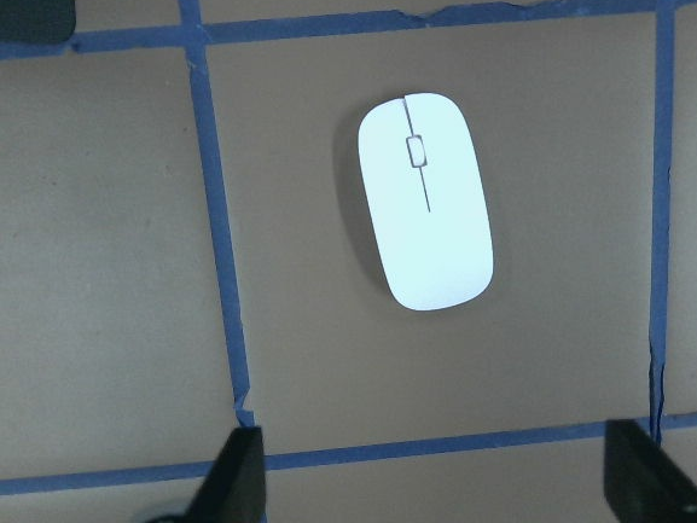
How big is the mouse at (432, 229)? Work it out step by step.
Physical size ≈ 11.3 cm
Opposite edges: (404, 95), (448, 307)
Size in the image = √((448 − 404)² + (307 − 95)²) = 217 px
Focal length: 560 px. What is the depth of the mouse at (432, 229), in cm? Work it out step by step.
Depth = focal length × physical size ÷ size in the image = 560 × 11.3 ÷ 217 = 29.2 cm
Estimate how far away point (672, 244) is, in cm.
31.5
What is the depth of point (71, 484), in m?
0.326
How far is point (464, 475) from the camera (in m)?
0.339
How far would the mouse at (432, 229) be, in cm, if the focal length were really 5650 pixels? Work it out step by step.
Depth = focal length × physical size ÷ size in the image = 5650 × 11.3 ÷ 217 = 294.2 cm
